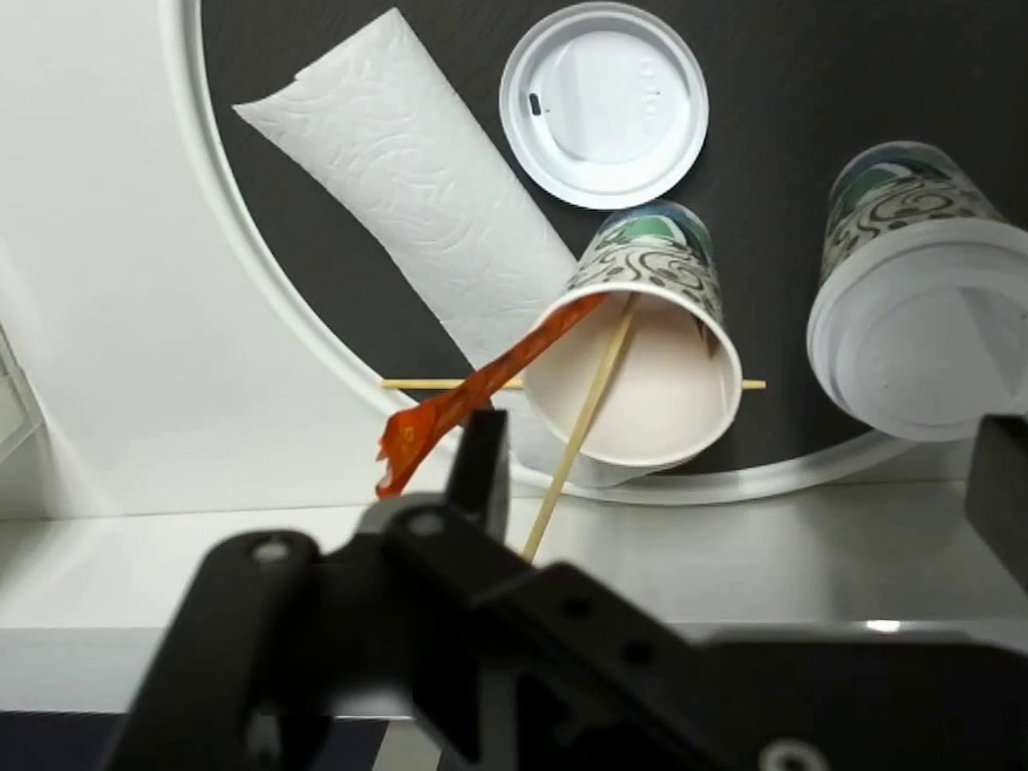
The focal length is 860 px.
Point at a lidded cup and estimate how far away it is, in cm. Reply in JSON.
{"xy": [938, 286], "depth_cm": 28.1}
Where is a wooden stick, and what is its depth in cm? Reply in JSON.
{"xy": [580, 429], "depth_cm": 35.9}
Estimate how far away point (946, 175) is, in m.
0.338
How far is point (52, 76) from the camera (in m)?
0.432
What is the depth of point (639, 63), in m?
0.376
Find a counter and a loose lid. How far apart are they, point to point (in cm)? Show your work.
Counter: at (90, 280), depth ≈ 50.6 cm
Loose lid: at (604, 104), depth ≈ 38.8 cm
Gap in the image plane ≈ 30.6 cm
Depth gap = 50.6 - 38.8 = 11.8 cm
Total distance = √(gap in the image plane² + depth gap²) = √(30.6² + 11.8²) = 32.8 cm
